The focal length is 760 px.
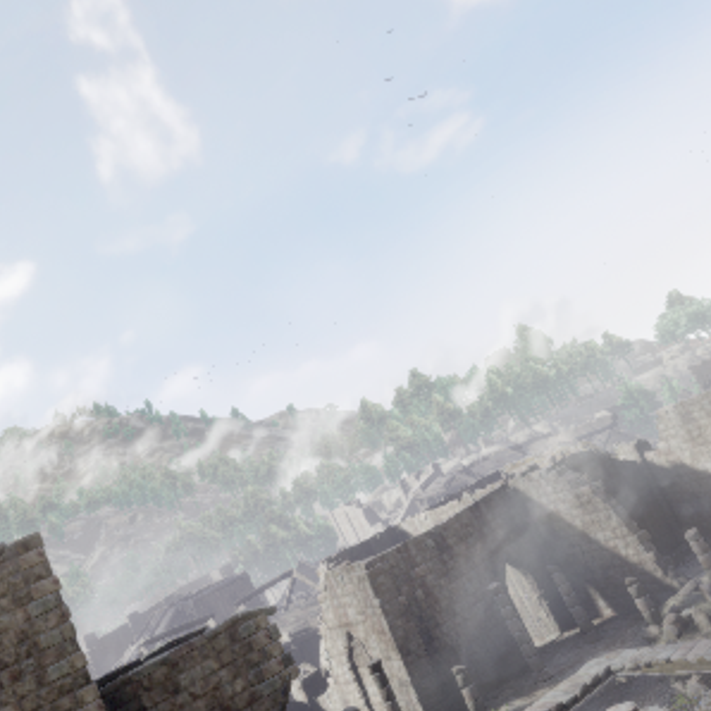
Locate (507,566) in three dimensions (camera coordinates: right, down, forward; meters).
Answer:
(6.83, 10.20, 39.73)

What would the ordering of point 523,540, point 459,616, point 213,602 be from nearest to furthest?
point 459,616, point 523,540, point 213,602

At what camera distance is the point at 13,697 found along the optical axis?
18.8 meters

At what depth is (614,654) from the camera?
32027 mm

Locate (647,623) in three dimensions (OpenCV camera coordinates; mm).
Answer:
(10927, 10437, 33196)

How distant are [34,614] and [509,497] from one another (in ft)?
85.3

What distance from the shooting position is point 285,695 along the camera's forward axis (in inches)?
926

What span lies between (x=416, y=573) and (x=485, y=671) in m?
4.94

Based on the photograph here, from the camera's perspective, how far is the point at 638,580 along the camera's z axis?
109ft

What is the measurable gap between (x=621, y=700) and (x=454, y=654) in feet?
25.2

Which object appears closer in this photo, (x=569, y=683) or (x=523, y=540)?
(x=569, y=683)

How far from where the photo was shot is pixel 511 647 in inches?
1449

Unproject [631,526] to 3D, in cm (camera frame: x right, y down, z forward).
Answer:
(1142, 733, 3638)

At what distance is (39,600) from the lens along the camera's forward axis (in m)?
19.9

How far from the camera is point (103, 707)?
19831 millimetres

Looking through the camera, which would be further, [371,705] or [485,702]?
[371,705]

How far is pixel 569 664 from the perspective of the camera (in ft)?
113

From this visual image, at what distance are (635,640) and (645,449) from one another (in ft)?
48.8

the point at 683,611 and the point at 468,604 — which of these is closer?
the point at 683,611

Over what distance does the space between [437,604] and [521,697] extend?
4.78m

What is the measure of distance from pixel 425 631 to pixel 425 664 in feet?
4.61

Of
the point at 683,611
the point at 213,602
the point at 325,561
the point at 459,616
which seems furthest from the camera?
the point at 213,602

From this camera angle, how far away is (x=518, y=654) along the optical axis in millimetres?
36873
